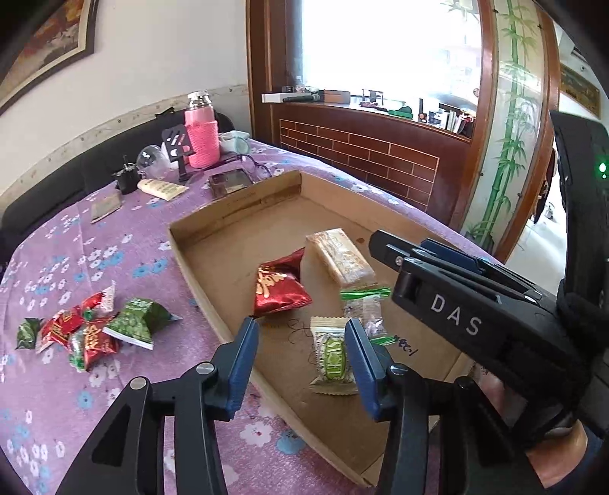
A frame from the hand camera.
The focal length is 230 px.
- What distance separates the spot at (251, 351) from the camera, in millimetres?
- 97 millimeters
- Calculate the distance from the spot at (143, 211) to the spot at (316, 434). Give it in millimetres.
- 422 millimeters
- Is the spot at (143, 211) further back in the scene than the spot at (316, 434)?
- yes
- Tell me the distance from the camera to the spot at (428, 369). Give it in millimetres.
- 148 millimeters
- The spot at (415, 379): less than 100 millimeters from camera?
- yes
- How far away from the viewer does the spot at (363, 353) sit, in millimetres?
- 87 millimeters
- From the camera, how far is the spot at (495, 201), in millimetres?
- 682 millimeters
